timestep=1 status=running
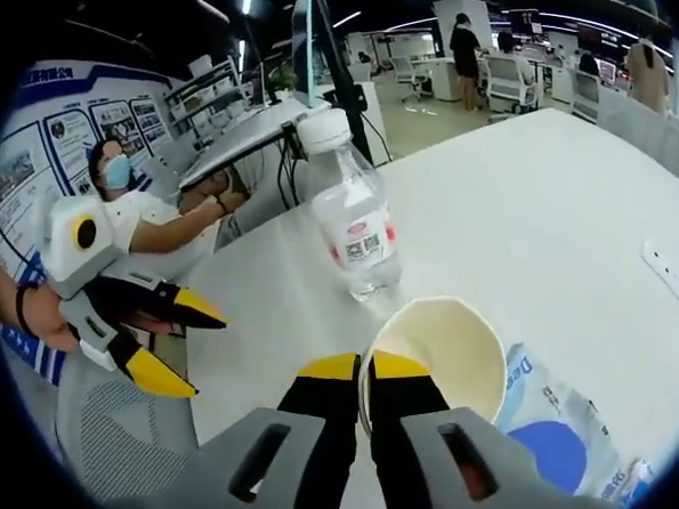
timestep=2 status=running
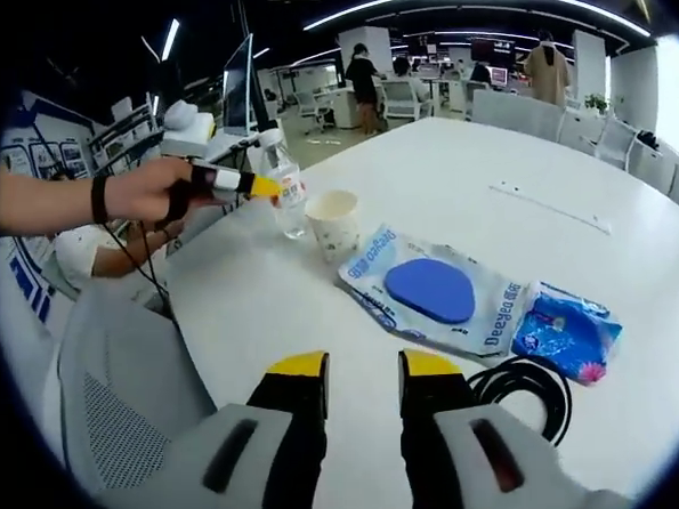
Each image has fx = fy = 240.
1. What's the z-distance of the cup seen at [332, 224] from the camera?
about 27.5 cm
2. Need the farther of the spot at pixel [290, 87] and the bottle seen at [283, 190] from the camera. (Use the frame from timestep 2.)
the spot at pixel [290, 87]
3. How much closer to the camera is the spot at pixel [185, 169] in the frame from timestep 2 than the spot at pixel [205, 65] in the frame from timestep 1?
260.7 cm
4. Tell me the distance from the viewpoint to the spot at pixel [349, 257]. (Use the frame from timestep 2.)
about 31.9 cm
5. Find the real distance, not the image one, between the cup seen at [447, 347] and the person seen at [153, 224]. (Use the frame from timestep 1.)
about 83.5 cm
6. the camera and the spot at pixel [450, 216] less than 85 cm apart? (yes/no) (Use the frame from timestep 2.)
yes
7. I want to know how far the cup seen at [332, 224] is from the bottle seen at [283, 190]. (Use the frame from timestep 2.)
about 10.4 cm
